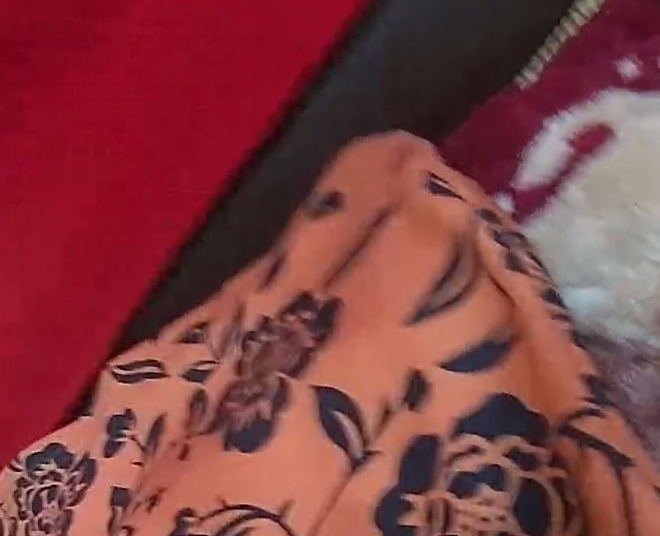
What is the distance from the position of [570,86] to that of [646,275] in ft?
0.42

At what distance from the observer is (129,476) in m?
0.28

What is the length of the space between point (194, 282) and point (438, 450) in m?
0.23

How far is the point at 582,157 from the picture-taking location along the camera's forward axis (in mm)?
228

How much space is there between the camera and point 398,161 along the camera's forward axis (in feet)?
0.78

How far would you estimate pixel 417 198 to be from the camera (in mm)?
207

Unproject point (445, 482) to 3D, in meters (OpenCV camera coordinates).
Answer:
(0.030, 0.053, 0.146)

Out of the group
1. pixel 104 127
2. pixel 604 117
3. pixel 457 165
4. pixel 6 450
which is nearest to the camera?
pixel 604 117

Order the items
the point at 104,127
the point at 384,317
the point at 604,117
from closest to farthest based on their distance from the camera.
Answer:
the point at 384,317 < the point at 604,117 < the point at 104,127

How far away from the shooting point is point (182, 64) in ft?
1.11

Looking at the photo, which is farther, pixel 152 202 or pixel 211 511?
pixel 152 202

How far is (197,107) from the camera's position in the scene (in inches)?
13.38

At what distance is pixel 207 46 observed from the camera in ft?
1.09

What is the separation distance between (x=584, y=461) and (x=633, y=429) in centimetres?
5.1

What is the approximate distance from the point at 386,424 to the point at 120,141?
0.26m

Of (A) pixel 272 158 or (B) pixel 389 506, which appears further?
(A) pixel 272 158

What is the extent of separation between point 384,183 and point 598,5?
17.1cm

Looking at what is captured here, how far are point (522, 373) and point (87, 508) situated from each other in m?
0.24

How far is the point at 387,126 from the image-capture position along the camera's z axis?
0.33 metres

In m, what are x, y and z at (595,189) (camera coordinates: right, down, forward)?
(0.097, -0.032, 0.212)

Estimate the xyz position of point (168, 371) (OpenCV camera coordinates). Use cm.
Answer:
(-8.2, 5.1, 30.0)

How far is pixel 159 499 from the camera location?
23.5 centimetres

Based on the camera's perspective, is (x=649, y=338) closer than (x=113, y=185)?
Yes
